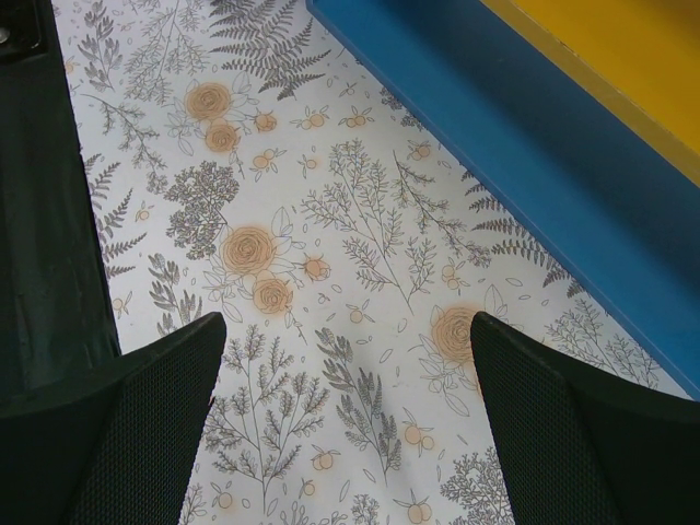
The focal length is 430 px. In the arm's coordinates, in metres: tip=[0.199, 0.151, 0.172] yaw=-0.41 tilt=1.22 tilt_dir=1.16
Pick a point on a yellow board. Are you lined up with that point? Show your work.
Yellow board: pixel (630, 51)
Where the gripper would land if it went straight down: (349, 374)
Offset right in the picture ≈ 0.138 m
Offset up in the picture ≈ 0.137 m
Picture right, in the arm's axes = (cos(yaw), sin(yaw)) = (cos(-0.41), sin(-0.41)) = (0.917, -0.399)
Picture up, in the arm's axes = (-sin(yaw), cos(yaw)) = (0.399, 0.917)
Move = offset right × picture right + offset up × picture up = 0.138 × (0.917, -0.399) + 0.137 × (0.399, 0.917) = (0.181, 0.071) m
New position = tip + move = (0.199, 0.151) + (0.181, 0.071) = (0.380, 0.222) m
Length of the move = √(0.181² + 0.071²) = 0.194 m
Lined up (within 0.02 m)? 0.194 ≥ 0.02, so no
